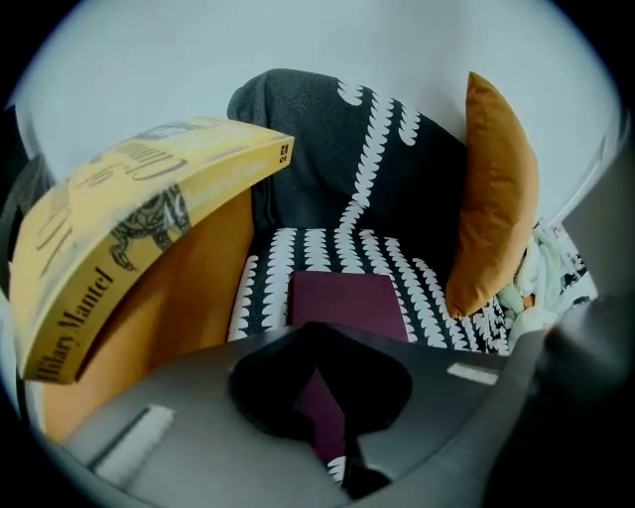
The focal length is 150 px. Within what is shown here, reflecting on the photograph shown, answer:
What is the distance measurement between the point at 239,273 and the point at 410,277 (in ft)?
1.074

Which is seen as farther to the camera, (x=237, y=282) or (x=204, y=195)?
(x=237, y=282)

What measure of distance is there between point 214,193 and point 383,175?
302 mm

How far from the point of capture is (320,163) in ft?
0.807

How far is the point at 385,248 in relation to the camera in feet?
1.102

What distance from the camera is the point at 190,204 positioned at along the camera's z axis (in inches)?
2.48

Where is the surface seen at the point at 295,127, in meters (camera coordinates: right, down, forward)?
(-0.034, -0.206, 0.205)

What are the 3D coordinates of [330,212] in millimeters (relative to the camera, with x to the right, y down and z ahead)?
(32, -84, 316)

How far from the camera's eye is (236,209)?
0.191m

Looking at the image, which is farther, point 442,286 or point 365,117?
point 442,286

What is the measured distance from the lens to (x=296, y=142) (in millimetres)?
220

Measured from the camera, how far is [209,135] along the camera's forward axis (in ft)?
0.290

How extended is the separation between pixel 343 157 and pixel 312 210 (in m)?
0.122

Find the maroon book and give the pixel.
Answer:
(346, 300)

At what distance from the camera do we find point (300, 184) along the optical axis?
0.265 m

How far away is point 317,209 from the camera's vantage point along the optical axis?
0.308m

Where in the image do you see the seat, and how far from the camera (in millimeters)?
(417, 283), 276 millimeters

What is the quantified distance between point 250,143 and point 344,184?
0.216m

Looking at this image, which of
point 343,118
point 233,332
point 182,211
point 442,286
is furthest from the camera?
point 442,286
